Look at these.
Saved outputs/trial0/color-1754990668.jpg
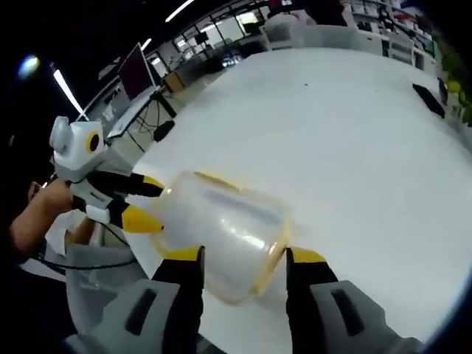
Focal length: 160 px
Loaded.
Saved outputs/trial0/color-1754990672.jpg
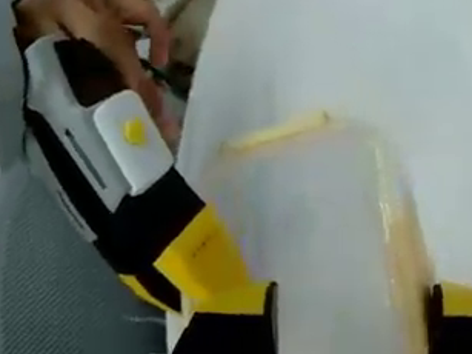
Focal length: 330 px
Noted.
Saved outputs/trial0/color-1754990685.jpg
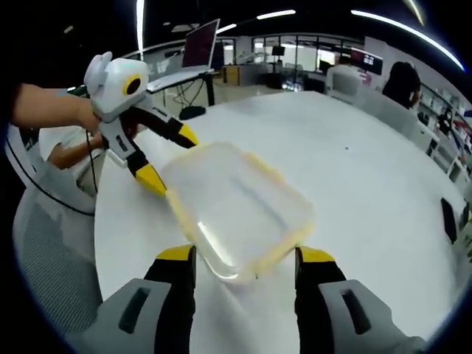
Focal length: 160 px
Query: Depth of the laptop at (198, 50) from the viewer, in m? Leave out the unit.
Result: 0.505
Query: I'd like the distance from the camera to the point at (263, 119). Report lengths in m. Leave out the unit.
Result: 0.452
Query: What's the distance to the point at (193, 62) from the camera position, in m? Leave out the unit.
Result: 0.560
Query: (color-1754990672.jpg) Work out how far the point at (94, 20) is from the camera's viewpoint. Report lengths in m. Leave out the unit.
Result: 0.113
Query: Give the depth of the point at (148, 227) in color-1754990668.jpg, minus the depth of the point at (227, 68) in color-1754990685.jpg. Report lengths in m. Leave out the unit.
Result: -4.043
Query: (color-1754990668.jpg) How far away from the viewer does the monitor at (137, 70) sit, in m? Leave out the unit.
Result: 0.443
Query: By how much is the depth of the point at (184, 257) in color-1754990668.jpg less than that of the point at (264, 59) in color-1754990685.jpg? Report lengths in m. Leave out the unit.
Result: 4.007
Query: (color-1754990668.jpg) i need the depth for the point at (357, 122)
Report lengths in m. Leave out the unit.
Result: 0.225
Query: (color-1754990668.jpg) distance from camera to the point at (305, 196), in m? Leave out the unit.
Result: 0.201
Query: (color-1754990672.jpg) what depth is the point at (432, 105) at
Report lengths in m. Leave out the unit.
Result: 0.181
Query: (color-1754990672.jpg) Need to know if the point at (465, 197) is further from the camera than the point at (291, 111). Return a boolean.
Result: False
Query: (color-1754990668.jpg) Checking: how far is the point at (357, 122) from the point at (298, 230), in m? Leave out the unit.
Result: 0.234
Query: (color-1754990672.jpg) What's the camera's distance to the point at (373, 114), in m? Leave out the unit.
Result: 0.208
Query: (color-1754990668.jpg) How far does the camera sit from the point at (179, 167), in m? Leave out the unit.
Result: 0.349
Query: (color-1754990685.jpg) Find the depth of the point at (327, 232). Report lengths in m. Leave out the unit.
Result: 0.183
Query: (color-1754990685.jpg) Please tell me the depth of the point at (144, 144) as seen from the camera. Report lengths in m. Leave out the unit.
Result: 0.387
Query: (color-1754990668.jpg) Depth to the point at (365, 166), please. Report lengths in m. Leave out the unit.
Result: 0.181
